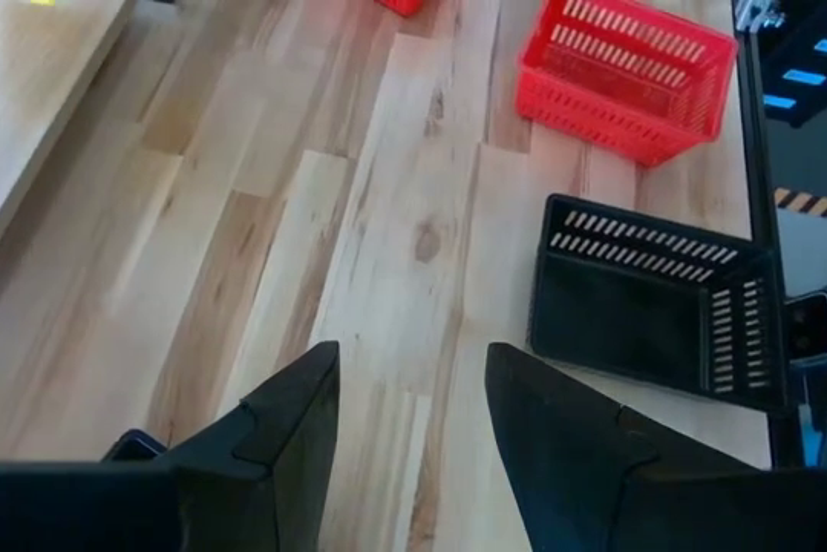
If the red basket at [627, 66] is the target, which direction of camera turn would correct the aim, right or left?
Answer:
Right
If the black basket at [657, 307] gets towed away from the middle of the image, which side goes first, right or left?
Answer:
Right
